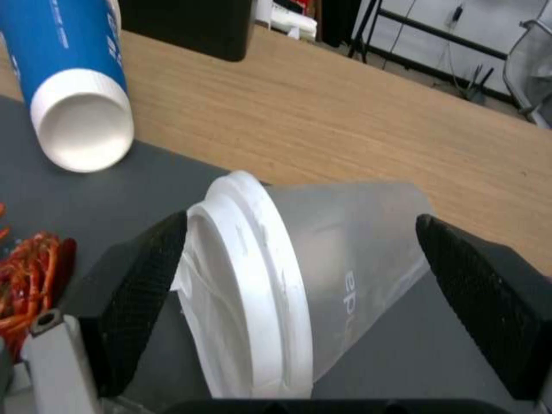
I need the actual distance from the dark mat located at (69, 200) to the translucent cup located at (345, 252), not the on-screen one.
approximately 19.1 cm
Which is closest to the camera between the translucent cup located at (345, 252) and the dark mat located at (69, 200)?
the translucent cup
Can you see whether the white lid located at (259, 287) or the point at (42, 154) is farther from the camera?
the point at (42, 154)
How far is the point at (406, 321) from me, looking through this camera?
approximately 19.8 cm
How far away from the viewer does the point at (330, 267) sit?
approximately 11.4 cm
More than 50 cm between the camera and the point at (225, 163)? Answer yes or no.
no
